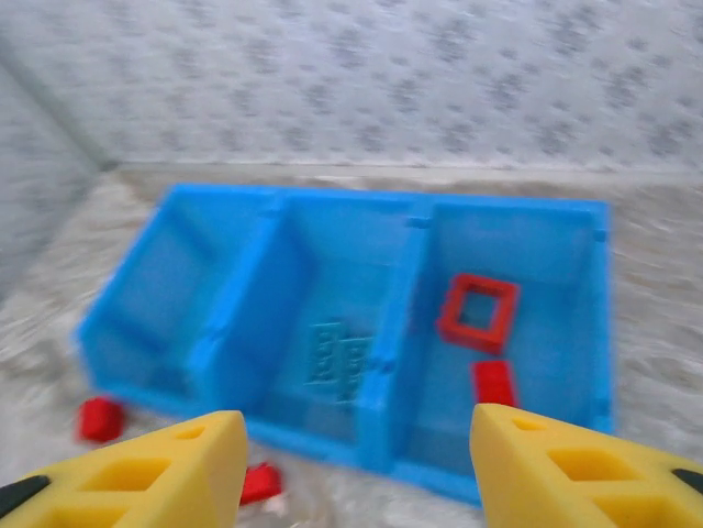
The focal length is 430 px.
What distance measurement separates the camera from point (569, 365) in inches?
14.69

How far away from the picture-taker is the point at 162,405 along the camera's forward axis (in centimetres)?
40.5

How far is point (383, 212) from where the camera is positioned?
42.1 centimetres

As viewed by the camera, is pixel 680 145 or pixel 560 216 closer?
pixel 560 216

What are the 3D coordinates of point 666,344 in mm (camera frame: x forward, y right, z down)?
(380, 280, 72)

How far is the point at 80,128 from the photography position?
0.747 meters

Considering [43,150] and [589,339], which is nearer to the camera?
[589,339]

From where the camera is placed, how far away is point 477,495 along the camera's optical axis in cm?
30.2

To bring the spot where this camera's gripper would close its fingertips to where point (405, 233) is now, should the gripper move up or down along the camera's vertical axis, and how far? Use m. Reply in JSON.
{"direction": "up", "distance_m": 0.063}

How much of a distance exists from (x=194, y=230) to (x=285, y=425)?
0.264m

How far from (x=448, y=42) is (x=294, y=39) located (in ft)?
0.581

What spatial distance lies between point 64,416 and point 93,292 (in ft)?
0.580

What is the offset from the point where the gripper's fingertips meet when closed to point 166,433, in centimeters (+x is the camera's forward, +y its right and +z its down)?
(-1.5, -3.5, -0.4)

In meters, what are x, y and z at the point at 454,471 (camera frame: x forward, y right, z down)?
(0.361, 0.086, 0.175)

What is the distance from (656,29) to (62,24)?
704 millimetres

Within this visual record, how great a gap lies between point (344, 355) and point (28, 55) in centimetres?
66.5

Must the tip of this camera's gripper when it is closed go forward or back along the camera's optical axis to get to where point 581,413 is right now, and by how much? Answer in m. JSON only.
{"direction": "forward", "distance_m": 0.206}

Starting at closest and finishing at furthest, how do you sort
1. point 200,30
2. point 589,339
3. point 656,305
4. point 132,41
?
point 589,339 < point 656,305 < point 200,30 < point 132,41

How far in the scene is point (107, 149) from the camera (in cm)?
78.1

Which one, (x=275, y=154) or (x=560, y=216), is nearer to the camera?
(x=560, y=216)

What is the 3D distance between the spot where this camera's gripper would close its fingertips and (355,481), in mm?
325

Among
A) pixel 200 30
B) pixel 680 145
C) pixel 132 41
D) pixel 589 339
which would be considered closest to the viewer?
pixel 589 339

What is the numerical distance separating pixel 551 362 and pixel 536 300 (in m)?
0.065

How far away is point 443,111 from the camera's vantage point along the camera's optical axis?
52.0cm

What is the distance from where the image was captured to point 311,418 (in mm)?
417

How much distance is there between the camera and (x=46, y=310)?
60.1 centimetres

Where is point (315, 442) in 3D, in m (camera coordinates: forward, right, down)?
(0.349, -0.030, 0.145)
